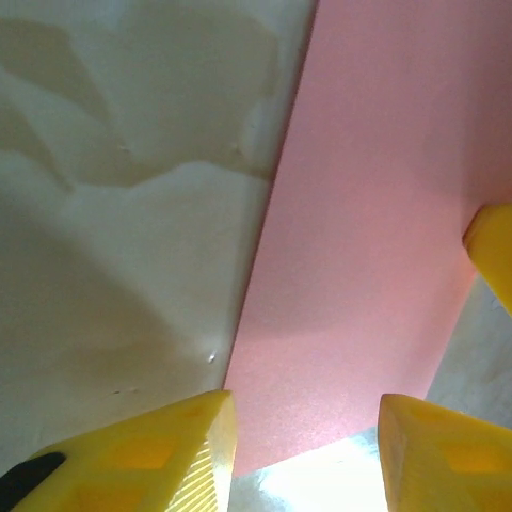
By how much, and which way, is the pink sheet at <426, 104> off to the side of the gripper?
right by 0.027 meters

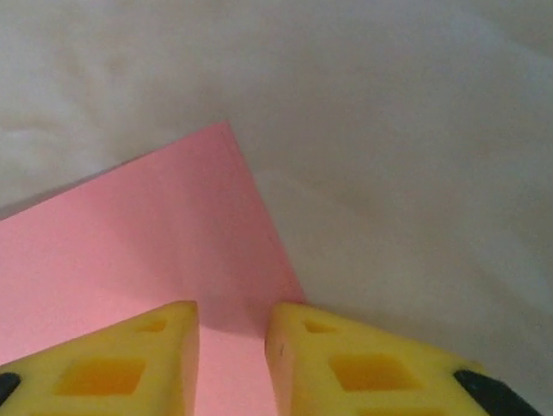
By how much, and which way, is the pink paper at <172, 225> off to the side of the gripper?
left by 0.014 meters

